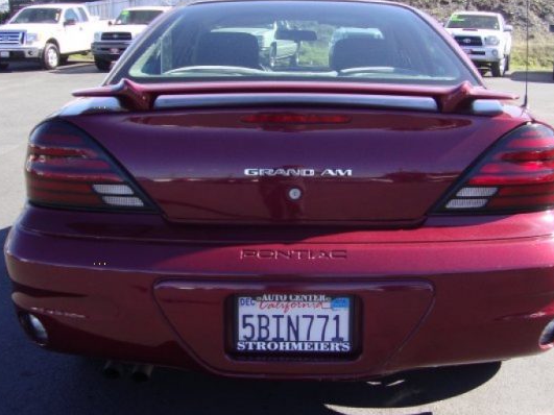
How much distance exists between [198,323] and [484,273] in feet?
3.04

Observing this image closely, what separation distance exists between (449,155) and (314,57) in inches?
52.9

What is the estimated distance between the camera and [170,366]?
2.52 m

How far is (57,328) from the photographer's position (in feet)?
8.48

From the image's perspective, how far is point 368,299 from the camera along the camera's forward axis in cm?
235

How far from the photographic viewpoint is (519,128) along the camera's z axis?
254 cm

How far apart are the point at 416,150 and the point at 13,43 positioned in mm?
20254

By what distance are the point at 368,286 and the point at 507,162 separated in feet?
2.13

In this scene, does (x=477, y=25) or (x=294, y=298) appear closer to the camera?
(x=294, y=298)

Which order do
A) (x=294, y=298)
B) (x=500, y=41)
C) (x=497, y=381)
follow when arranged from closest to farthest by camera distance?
(x=294, y=298)
(x=497, y=381)
(x=500, y=41)

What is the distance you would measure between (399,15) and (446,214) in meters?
1.64

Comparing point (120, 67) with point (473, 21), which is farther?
point (473, 21)

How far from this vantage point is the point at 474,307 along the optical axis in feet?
7.86

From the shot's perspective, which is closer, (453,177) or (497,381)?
(453,177)

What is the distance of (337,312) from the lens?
2.38 meters

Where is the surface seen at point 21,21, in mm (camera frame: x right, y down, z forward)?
(-7435, -5424, 22150)

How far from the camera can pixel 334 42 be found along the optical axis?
3537 mm

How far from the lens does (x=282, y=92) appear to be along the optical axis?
256cm

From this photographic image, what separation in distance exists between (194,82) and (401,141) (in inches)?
33.6

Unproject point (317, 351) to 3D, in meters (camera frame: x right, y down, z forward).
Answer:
(0.13, 0.47, 2.43)

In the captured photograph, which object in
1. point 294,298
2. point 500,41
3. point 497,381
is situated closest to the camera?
point 294,298

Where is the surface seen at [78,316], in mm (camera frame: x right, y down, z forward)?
(-660, 363, 2525)

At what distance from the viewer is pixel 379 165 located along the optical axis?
2.41 meters
